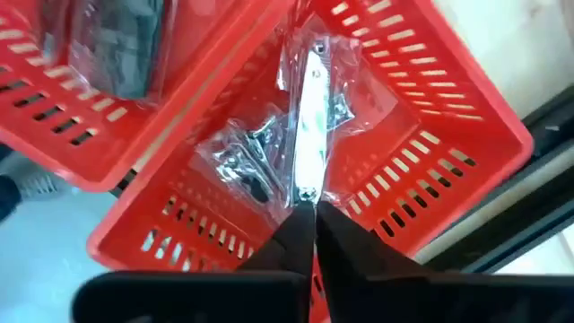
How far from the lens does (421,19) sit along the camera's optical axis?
0.095 m

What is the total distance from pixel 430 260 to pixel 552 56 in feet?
0.469

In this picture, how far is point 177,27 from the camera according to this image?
13.3cm

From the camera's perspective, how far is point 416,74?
0.126m

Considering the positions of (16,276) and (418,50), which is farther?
(16,276)

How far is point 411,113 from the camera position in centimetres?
16.1

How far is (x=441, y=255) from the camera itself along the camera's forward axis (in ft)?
0.663

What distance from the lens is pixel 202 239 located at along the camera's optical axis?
0.158 metres

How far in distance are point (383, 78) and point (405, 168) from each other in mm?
49

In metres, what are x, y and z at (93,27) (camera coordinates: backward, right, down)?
(-0.121, -0.081, -0.057)

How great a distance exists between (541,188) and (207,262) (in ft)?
0.690

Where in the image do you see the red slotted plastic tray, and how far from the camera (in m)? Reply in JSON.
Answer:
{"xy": [430, 117], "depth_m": 0.149}

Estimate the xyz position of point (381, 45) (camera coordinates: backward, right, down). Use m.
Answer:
(-0.127, 0.041, -0.051)

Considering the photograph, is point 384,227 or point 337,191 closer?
point 384,227

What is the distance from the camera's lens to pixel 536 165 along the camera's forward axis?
16.6cm

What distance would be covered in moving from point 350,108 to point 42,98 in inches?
5.14

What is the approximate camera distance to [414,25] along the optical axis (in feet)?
0.330

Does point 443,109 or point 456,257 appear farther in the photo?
point 456,257
